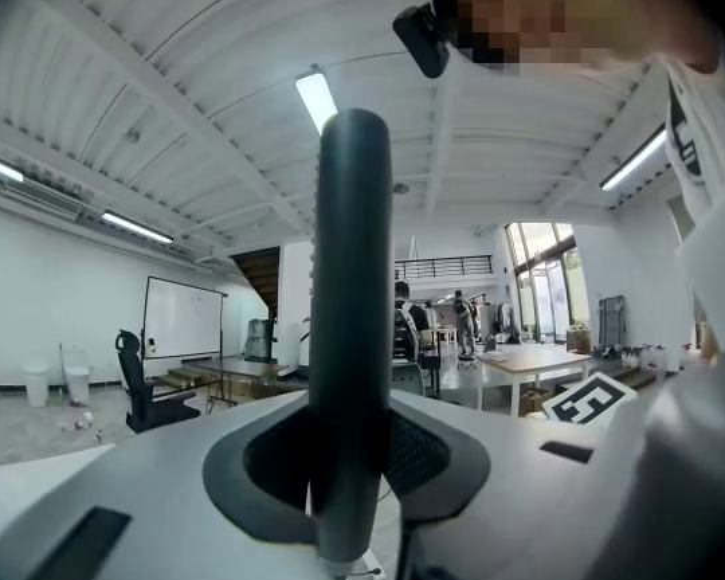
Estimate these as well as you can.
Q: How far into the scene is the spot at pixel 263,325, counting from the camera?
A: 4.05 m
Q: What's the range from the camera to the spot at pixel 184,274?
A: 3.56 m
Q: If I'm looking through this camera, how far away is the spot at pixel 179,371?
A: 3.00 m
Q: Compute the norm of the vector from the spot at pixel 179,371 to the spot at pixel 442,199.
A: 5.69 m
